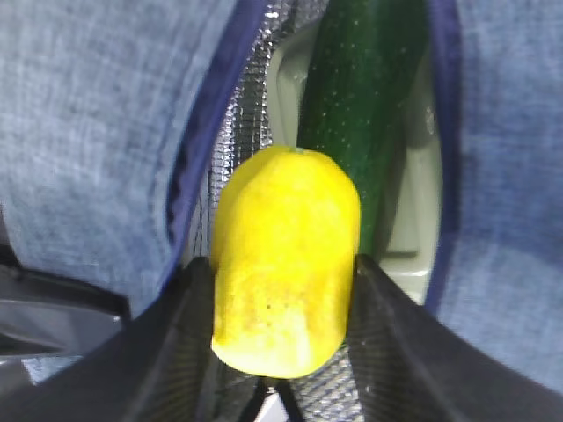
the camera and the lemon near (287,260) more than 60 mm apart? (Y/N) Y
Given the spot at pixel (373,123) and the spot at pixel (289,355), return the one closer to the camera. The spot at pixel (289,355)
Of the dark green cucumber near (361,98) and the spot at pixel (496,388), which sits deeper in the scene? The dark green cucumber near (361,98)
Depth to the spot at pixel (262,367), please. Approx. 112 mm
Are the camera and the spot at pixel (158,405) separated by more than 200 mm? (Y/N) N
Which one is more distant from the lens: the spot at pixel (391,402) or the spot at pixel (327,103)? The spot at pixel (327,103)
